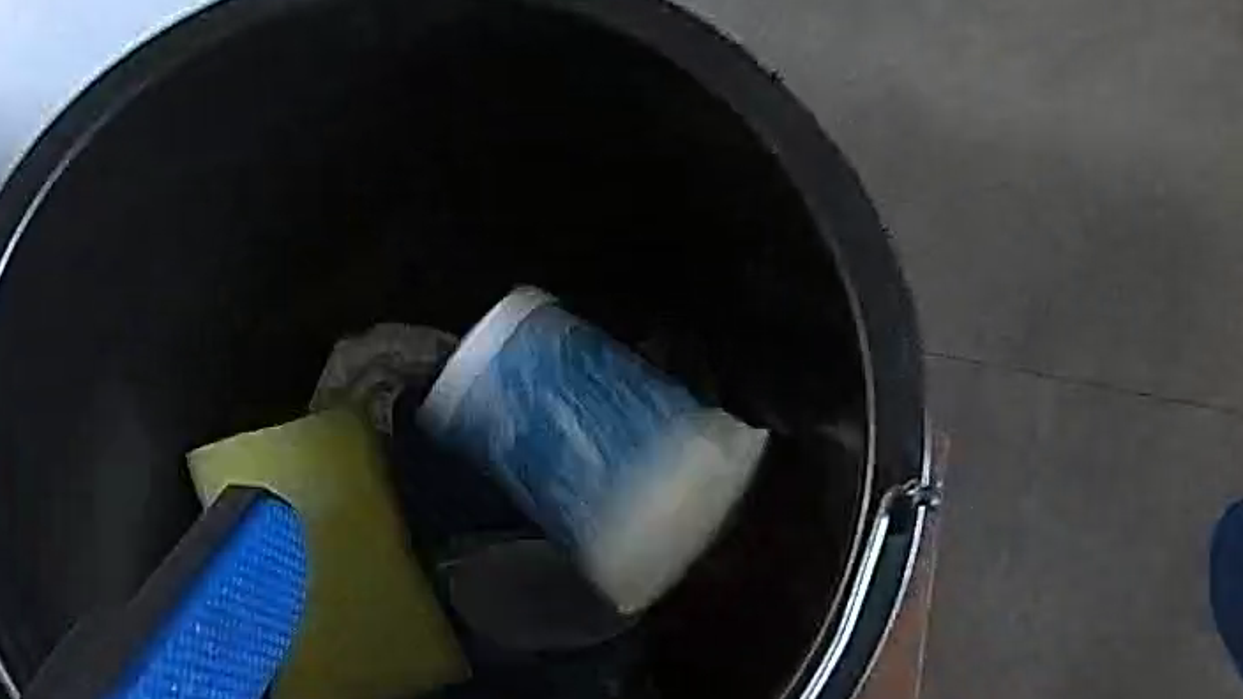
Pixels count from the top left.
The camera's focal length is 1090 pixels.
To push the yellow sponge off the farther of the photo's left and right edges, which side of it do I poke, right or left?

left

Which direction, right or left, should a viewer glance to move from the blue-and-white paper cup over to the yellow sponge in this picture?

left

